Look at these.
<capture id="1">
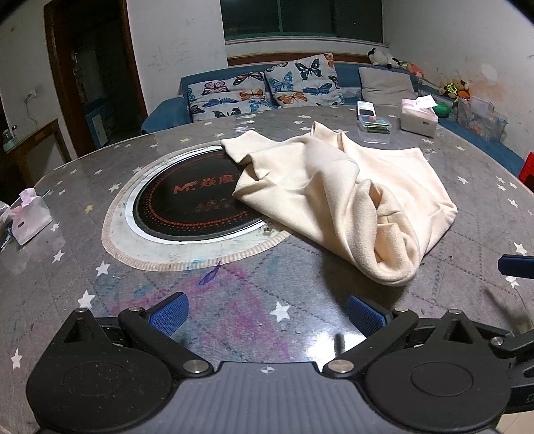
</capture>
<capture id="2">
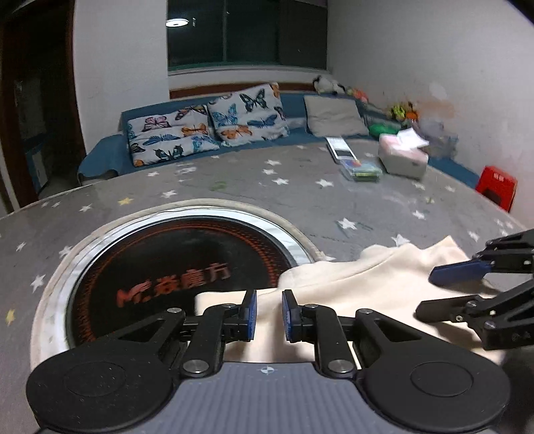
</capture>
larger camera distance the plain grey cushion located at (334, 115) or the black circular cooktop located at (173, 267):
The plain grey cushion
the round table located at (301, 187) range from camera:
14.9 inches
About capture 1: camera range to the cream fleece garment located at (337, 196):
7.7 inches
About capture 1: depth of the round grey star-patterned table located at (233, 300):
7.7 inches
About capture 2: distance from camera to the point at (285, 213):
12.3 inches
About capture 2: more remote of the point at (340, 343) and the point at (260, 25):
The point at (260, 25)
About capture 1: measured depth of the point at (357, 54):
84.6 inches
